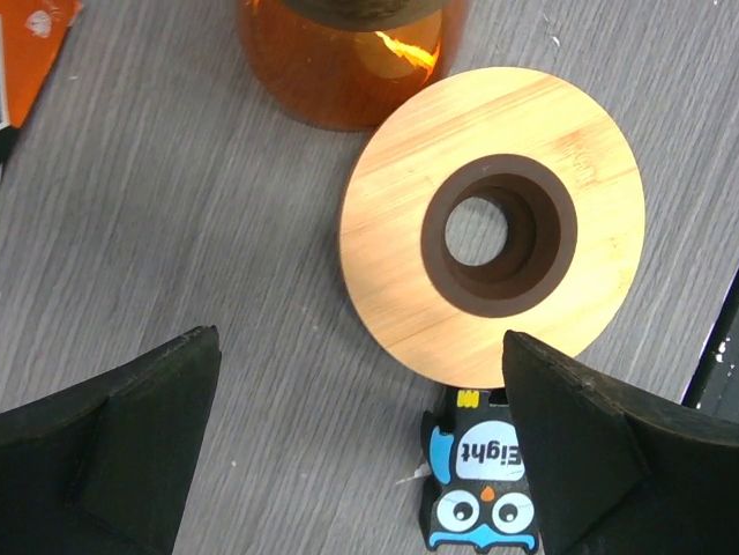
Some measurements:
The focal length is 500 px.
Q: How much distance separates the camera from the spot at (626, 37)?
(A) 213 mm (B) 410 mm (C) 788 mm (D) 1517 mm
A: A
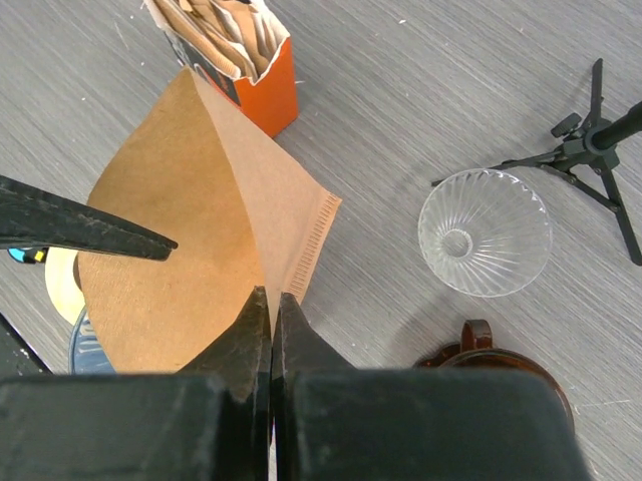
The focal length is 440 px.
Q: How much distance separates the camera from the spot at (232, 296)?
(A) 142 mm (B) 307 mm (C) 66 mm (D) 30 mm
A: A
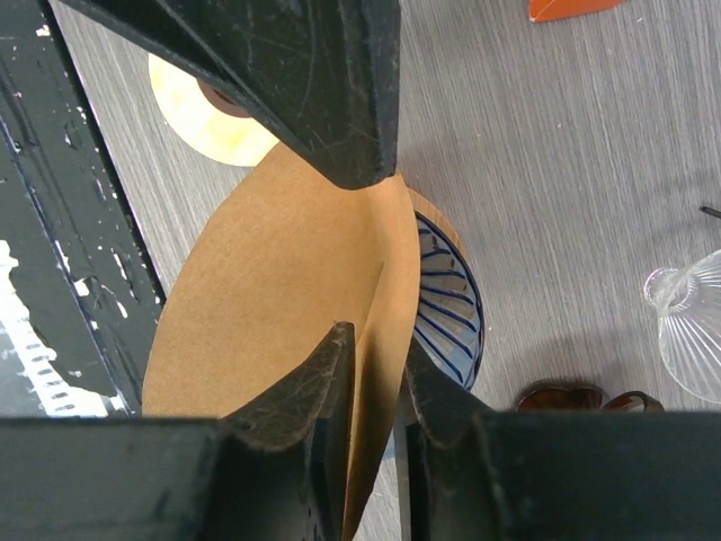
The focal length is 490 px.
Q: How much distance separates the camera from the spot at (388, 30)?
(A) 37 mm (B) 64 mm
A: B
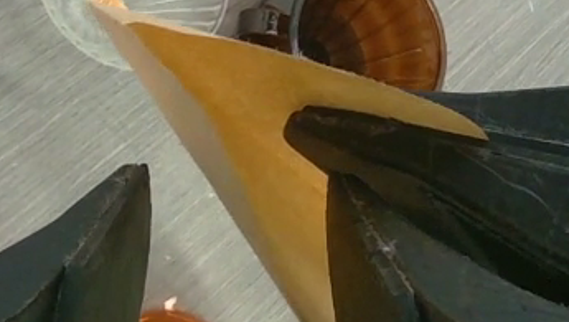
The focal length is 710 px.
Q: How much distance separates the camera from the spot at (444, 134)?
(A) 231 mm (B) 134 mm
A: B
